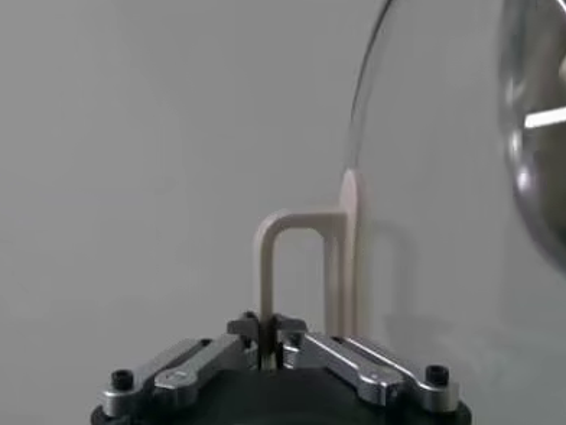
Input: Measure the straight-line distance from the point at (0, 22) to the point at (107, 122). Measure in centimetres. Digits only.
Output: 22.9
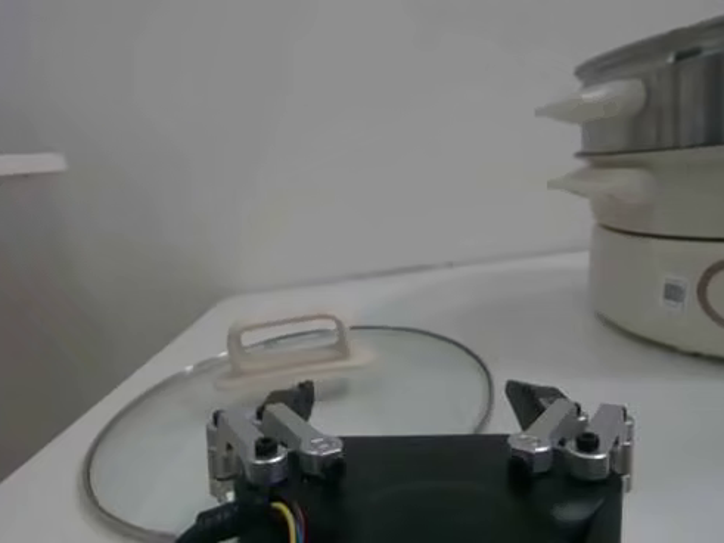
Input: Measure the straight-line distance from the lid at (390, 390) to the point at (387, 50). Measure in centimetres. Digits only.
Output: 46.9
